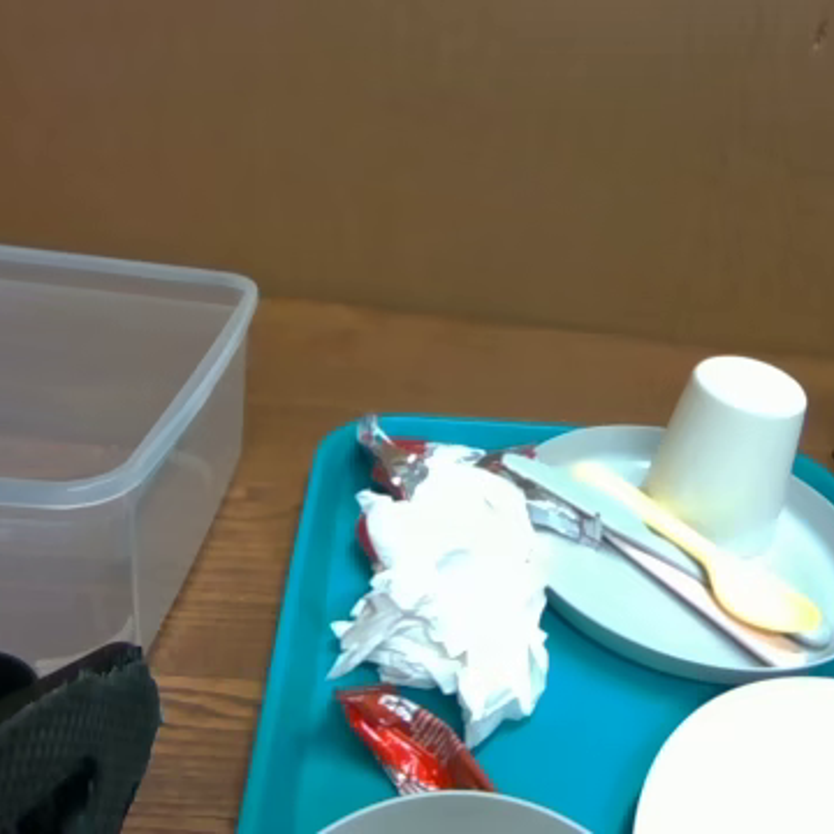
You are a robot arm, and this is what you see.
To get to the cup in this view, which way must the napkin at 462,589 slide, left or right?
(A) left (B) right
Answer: B
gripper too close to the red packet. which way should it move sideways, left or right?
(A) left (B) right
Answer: B
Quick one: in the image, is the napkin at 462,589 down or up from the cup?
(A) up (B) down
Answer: B
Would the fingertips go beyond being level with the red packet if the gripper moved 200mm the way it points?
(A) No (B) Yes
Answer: B
